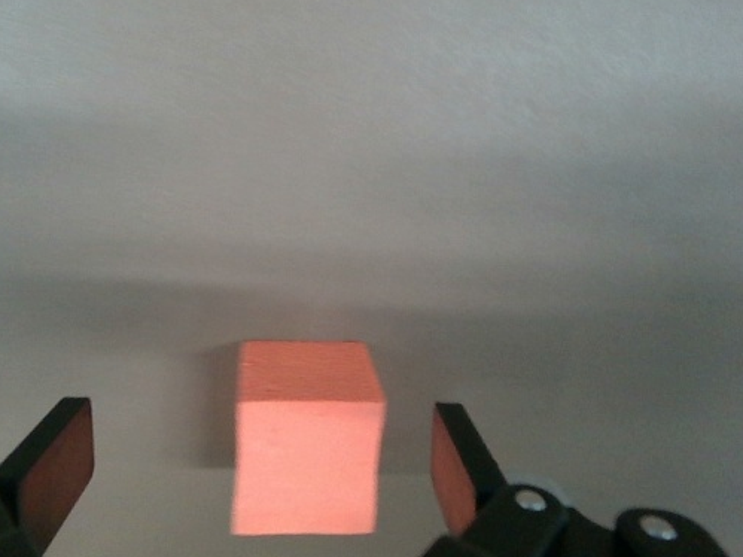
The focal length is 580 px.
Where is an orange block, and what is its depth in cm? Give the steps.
Position in the image: (305, 443)
Edge pixels: (306, 534), (311, 342)
Size in the image = √((311 - 306)² + (534 - 342)²) = 192 px
Physical size ≈ 8.1 cm
Depth = focal length × physical size / size in the image = 580 × 8.1 / 192 = 24.5 cm
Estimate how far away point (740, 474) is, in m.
0.307
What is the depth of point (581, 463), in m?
0.302
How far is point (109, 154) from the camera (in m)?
0.262
